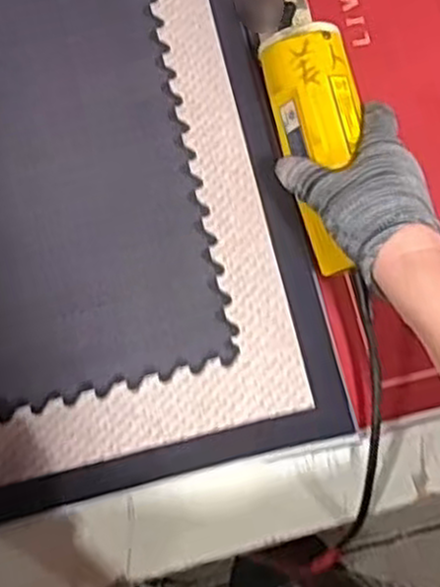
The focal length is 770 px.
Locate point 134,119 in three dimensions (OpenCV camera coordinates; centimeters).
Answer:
(-6.5, -13.1, 57.0)

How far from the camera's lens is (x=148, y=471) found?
562mm

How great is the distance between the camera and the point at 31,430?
553mm

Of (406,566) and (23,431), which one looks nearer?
(23,431)

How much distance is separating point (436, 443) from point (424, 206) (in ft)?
0.605

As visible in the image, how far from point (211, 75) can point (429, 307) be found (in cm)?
24.6

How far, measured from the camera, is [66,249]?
56.3 centimetres

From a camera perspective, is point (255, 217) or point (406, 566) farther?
point (406, 566)

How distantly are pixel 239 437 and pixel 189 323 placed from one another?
0.276ft

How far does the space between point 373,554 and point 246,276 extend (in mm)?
911

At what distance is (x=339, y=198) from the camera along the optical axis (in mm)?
483

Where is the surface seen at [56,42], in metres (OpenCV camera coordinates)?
(-0.128, -0.194, 0.574)

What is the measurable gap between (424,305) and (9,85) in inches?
13.65

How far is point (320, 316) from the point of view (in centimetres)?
55.8

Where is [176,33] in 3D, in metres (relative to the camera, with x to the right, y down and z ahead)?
(-0.034, -0.201, 0.572)

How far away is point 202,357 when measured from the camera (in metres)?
0.565

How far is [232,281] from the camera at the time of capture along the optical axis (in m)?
0.565

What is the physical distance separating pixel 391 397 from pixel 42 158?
0.304 metres

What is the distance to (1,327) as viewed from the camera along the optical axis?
55.4cm

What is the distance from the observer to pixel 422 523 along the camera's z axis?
1.276 metres
